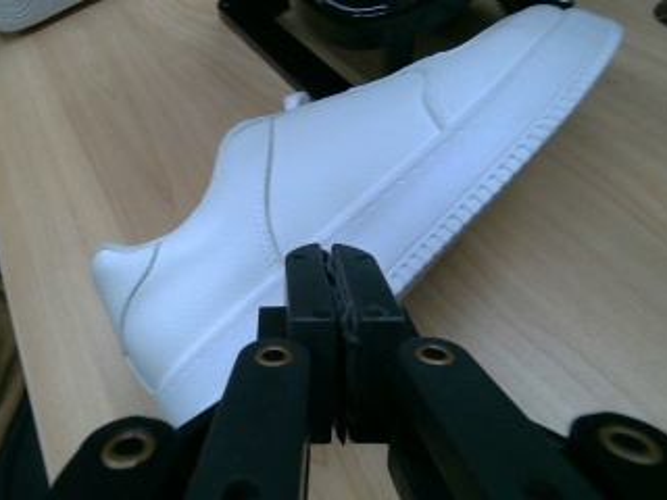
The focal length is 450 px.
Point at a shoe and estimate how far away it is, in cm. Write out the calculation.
Position in the image: (369, 171)
Edge pixels: (115, 330), (620, 30)
Apparent size = sqrt((620 - 115)^2 + (330 - 30)^2) = 587 px
Physical size: about 23.1 cm
Depth = focal length * physical size / apparent size = 450 * 23.1 / 587 = 17.7 cm
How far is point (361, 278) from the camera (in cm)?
9.1
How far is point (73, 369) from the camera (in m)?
0.251
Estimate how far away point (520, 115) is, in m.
0.165
